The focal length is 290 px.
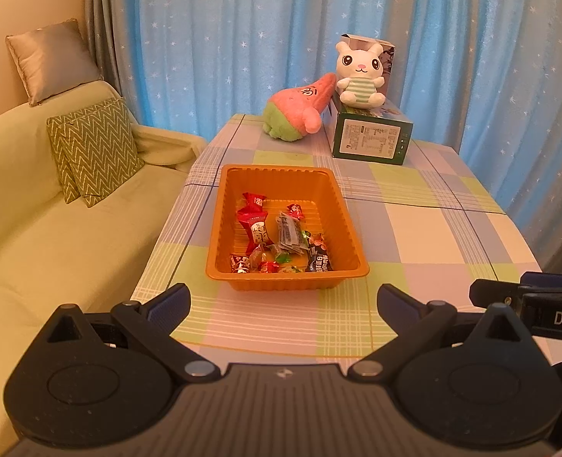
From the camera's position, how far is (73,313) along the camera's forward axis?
74mm

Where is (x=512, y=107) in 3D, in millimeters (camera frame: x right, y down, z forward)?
(846, -429, 725)

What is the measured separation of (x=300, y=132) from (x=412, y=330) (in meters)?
0.715

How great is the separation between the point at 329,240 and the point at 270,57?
797 mm

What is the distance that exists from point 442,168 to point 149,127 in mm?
1259

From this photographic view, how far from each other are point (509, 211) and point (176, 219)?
52.38 inches

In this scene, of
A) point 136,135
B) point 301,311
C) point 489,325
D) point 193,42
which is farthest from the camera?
point 136,135

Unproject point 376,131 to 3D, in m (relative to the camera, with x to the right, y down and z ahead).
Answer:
(0.240, -0.243, 0.670)

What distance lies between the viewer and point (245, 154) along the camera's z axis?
2.295 ft

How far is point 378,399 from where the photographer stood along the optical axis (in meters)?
0.050

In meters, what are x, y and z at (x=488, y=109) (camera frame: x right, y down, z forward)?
(0.776, -0.434, 0.796)

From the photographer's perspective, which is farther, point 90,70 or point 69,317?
point 90,70

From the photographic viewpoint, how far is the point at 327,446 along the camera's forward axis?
4.0 cm

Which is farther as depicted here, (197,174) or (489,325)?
(197,174)

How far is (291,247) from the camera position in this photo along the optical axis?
44.7 cm

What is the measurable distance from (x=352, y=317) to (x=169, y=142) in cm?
113.0

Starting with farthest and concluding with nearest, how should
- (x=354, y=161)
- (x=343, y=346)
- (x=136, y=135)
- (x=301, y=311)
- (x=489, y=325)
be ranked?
(x=136, y=135) → (x=354, y=161) → (x=301, y=311) → (x=343, y=346) → (x=489, y=325)

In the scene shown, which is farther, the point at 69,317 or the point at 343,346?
the point at 343,346

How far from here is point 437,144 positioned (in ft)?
2.894

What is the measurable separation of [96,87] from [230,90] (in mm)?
682

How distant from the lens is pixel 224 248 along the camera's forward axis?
410 mm

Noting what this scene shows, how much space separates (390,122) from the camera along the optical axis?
2.139 ft

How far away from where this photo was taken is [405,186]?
65.1 cm
